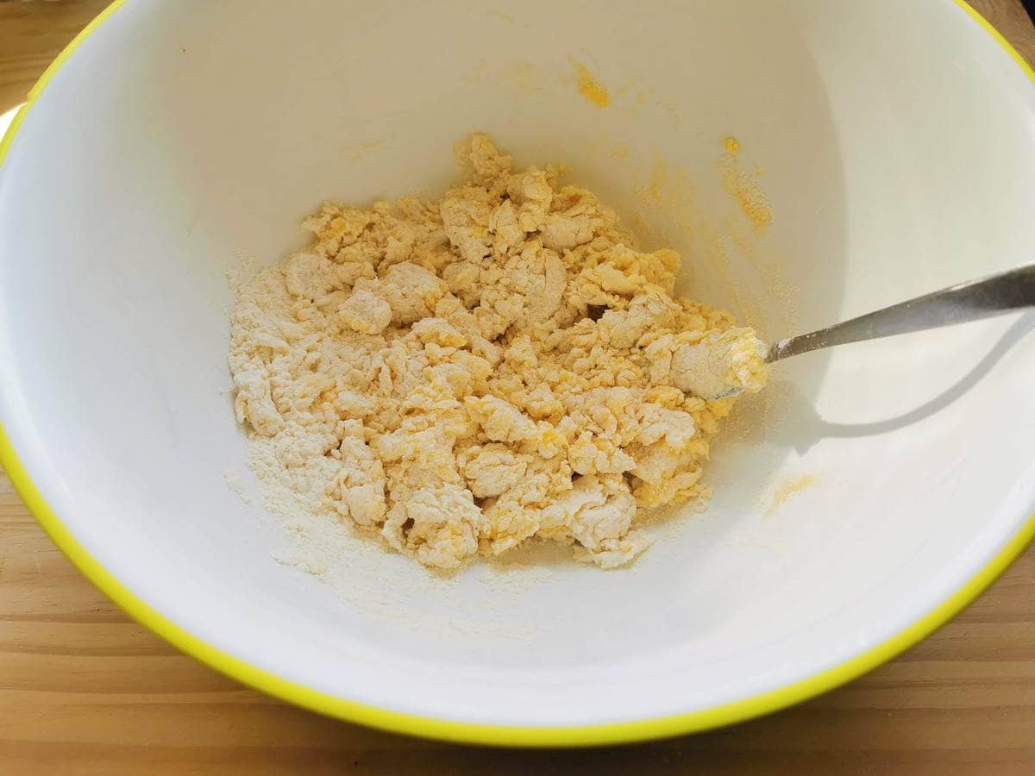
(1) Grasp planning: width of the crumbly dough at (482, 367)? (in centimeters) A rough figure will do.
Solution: 14 centimeters
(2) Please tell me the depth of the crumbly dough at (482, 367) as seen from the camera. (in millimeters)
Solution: 303 millimeters
